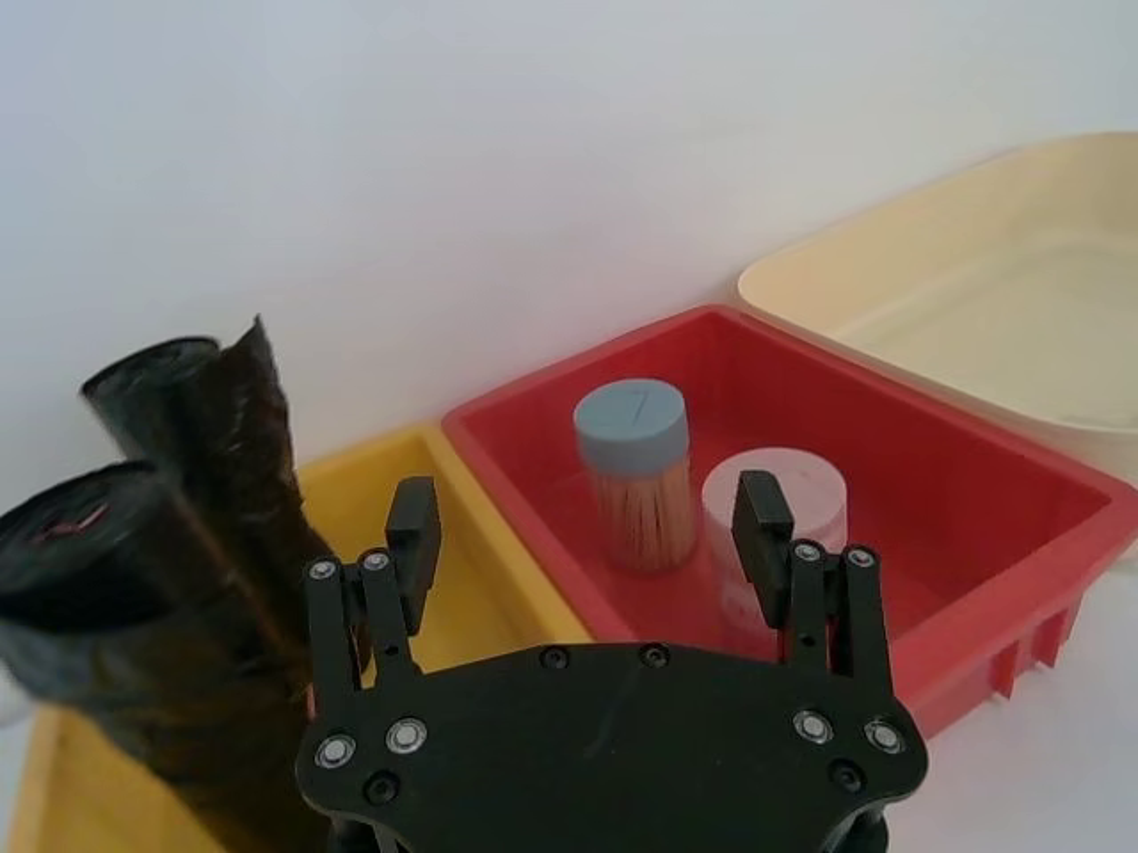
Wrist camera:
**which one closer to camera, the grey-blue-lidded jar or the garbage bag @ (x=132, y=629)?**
the garbage bag

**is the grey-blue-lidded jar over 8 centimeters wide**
no

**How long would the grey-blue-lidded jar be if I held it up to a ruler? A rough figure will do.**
approximately 9 centimeters

